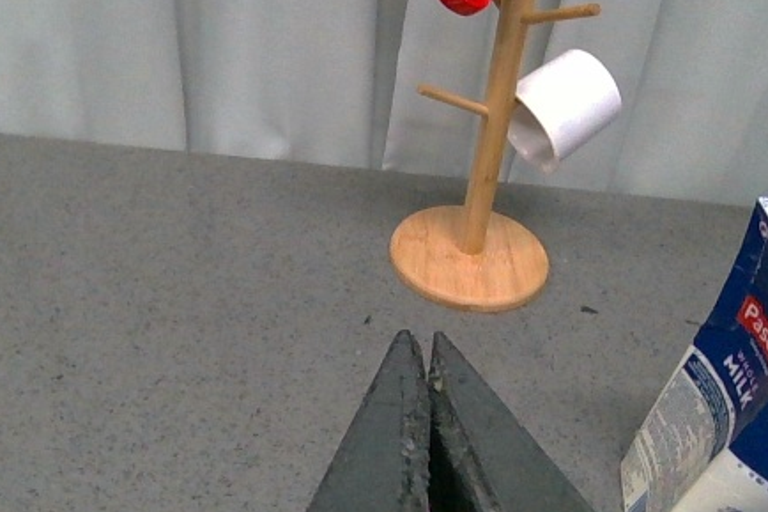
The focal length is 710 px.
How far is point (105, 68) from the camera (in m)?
0.67
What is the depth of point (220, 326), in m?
0.51
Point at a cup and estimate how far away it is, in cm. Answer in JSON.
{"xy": [568, 100], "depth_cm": 49.9}
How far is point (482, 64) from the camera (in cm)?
62.1
